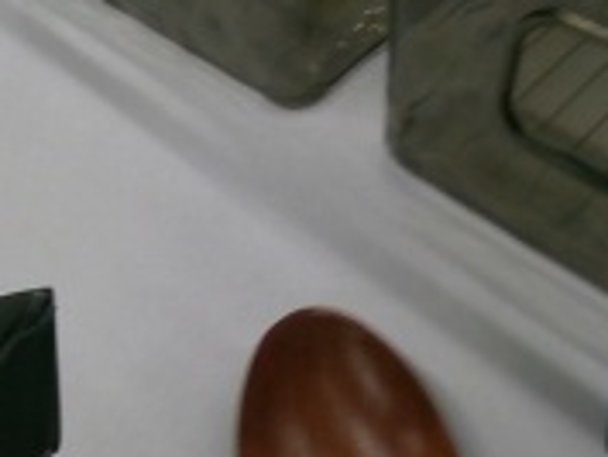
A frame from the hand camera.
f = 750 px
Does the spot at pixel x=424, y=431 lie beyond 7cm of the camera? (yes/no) Yes
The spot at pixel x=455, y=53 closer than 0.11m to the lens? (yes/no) No
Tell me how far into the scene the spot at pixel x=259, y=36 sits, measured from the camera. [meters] Around 0.197m.
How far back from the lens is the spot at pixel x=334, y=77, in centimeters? 21.4cm.
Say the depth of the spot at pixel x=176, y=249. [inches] Somewhere near 7.4in.
